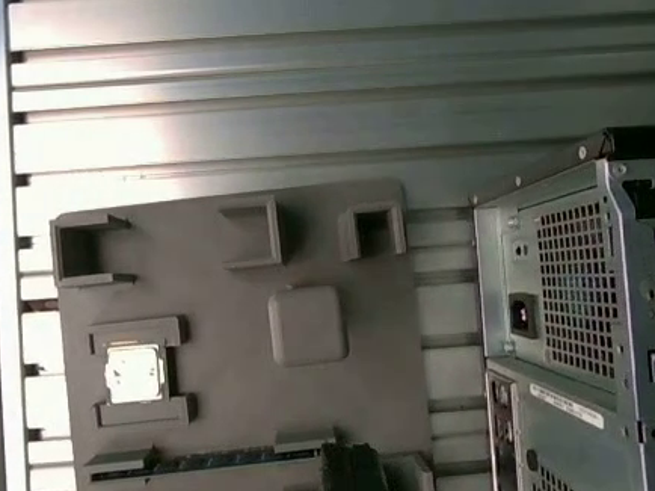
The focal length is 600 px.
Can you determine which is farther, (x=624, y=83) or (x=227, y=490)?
(x=624, y=83)

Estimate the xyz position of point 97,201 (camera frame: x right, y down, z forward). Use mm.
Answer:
(-145, -28, 372)

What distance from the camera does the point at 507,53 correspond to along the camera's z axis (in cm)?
38.7

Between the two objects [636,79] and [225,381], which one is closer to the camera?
[225,381]

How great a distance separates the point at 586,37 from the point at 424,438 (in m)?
0.277

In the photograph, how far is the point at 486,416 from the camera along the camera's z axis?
37.5cm

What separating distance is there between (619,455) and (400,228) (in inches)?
6.24

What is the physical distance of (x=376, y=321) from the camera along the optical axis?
37.0 centimetres

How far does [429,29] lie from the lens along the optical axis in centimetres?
38.6

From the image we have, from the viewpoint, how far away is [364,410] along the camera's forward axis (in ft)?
1.204

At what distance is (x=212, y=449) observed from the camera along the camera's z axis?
0.362 meters

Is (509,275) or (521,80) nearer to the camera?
(509,275)

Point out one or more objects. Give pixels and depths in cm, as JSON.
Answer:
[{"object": "grey holder plate", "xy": [376, 373], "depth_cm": 36.8}, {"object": "cpu", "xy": [135, 370], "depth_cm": 34.9}]

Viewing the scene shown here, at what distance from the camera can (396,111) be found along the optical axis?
38.2 cm

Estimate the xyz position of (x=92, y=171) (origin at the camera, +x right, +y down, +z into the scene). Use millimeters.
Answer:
(-149, -47, 373)

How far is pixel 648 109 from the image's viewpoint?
38.9 cm

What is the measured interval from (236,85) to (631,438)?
291mm

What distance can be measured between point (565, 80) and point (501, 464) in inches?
9.55
